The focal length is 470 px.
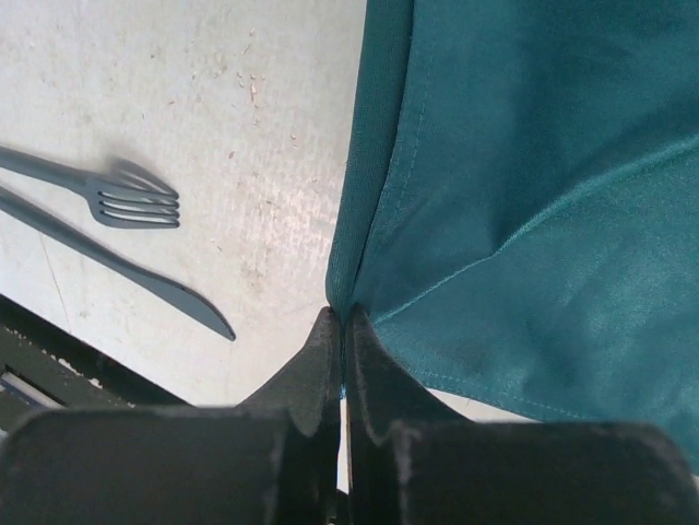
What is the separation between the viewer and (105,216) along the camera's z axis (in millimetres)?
228

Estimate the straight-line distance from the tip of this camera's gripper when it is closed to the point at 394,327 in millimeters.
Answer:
54

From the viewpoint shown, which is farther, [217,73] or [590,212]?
[217,73]

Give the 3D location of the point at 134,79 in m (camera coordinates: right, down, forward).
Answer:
(-0.095, -0.081, 0.208)

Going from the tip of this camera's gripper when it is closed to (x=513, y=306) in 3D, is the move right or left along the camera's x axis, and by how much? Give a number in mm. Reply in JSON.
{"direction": "right", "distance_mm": 64}

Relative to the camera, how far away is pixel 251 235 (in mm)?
215

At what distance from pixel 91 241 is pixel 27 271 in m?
0.072

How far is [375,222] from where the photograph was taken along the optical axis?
18.6 centimetres

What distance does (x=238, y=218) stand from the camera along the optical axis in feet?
0.703

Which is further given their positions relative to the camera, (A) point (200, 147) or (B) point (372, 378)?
(A) point (200, 147)

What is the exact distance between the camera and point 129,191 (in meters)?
0.221

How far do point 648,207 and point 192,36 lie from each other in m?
0.178

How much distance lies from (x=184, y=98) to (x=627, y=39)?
0.165 metres

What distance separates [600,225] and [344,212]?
0.092 meters

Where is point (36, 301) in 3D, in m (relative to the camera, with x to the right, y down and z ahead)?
(-0.205, 0.025, 0.305)

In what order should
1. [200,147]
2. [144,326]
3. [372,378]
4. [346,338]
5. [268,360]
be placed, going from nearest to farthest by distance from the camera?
[372,378]
[346,338]
[200,147]
[268,360]
[144,326]

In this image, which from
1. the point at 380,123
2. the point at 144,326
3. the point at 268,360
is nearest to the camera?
the point at 380,123

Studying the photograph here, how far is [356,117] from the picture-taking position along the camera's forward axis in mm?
173

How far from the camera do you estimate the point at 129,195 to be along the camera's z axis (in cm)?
22.2

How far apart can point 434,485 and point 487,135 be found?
0.148 m

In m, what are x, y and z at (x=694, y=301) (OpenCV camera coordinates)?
(0.113, 0.013, 0.153)

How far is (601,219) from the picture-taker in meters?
0.154

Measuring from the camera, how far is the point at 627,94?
5.46 inches

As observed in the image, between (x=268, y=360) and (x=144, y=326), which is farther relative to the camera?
(x=144, y=326)

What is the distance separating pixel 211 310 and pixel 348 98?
130 mm

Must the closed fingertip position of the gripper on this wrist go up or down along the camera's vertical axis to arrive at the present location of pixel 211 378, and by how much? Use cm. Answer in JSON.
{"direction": "down", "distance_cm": 4.9}

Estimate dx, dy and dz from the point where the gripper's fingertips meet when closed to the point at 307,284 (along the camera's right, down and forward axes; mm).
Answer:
(-17, -7, 64)
